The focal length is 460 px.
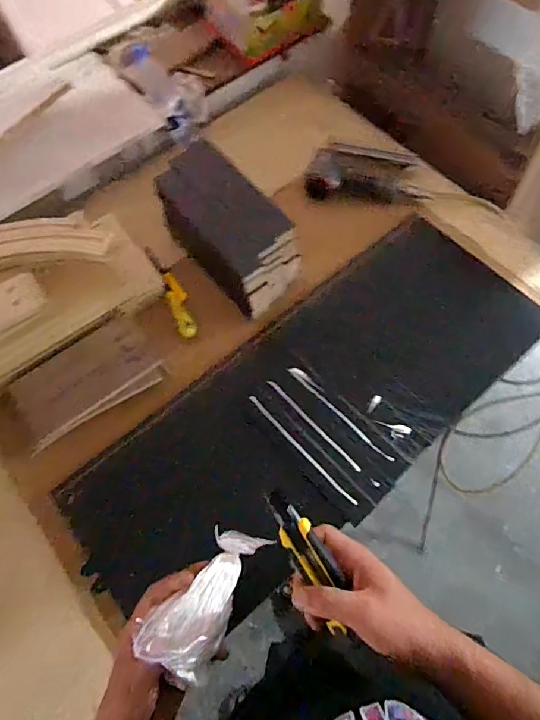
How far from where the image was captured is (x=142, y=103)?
111.2cm

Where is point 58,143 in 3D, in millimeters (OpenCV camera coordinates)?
(-478, -490, 1050)

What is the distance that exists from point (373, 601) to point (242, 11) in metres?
1.26

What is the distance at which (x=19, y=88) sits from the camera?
3.822ft

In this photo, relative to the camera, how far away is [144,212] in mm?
1147

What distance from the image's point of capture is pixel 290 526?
0.42 meters

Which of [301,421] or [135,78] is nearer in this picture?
[301,421]

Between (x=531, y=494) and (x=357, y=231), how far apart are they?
1.11 meters

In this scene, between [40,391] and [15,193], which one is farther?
[15,193]

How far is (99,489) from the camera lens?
80.1 centimetres

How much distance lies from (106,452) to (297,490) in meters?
0.34

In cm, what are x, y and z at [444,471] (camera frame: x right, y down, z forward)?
(59.4, 37.9, 158.0)

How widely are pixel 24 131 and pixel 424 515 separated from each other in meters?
1.60

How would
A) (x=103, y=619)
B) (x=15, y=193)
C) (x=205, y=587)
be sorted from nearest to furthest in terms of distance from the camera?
(x=205, y=587) → (x=103, y=619) → (x=15, y=193)

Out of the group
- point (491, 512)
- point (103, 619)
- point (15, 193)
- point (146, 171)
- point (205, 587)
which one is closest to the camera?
point (205, 587)

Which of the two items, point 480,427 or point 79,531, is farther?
point 480,427

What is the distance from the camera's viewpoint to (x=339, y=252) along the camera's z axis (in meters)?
1.05

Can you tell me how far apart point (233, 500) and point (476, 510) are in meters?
1.11

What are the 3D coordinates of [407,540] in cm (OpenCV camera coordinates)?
(48.1, 62.9, 162.4)

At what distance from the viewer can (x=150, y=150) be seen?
3.674 feet

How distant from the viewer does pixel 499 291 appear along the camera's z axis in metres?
1.03

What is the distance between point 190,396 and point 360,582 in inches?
19.79

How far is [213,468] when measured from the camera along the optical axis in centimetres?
79.7
